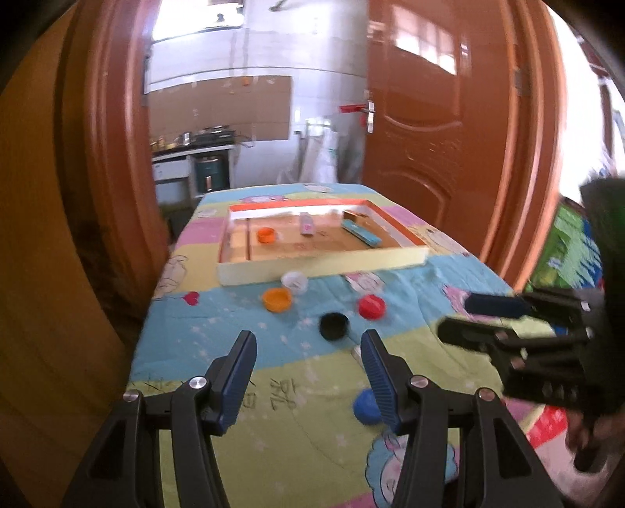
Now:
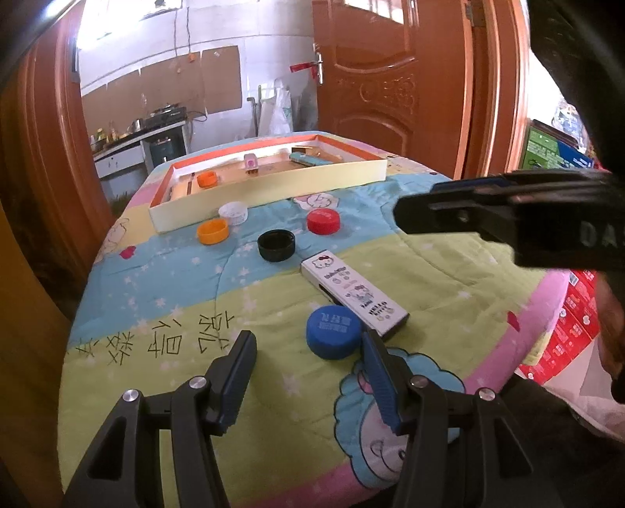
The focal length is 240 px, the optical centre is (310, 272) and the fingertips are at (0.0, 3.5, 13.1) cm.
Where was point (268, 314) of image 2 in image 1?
[326, 386]
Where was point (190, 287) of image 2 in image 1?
[259, 350]
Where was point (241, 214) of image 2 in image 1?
[301, 286]
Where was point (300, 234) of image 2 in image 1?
[352, 316]
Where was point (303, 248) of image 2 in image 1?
[354, 331]
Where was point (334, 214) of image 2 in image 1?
[382, 303]
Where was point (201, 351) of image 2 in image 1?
[273, 408]
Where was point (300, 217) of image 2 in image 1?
[352, 299]
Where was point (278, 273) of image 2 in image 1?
[334, 352]
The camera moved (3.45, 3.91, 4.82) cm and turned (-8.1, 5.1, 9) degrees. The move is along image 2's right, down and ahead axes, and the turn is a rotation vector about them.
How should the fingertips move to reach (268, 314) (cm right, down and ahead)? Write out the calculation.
Same point in image 1: (326, 386)
Lens distortion: too large to triangulate
Estimated depth ≈ 14.4 cm
Right of the camera = (x - centre x) × depth / focal length = (268 - 310) × 14.4 / 240 = -2.5 cm
Down from the camera = (y - centre y) × depth / focal length = (314 - 272) × 14.4 / 240 = 2.5 cm
Offset = (right, down, depth) - fingertips = (-2.5, 2.5, 14.4) - (0.0, 3.5, 13.1) = (-2.5, -1.0, 1.3) cm
Between the fingers? no
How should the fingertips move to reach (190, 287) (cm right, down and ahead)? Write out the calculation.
Same point in image 1: (259, 350)
Lens distortion: too large to triangulate
Estimated depth ≈ 16.2 cm
Right of the camera ≈ -8.9 cm
Down from the camera ≈ 1.0 cm
Offset = (right, down, depth) - fingertips = (-8.9, 1.0, 16.2) - (0.0, 3.5, 13.1) = (-8.9, -2.5, 3.1) cm
Between the fingers? no
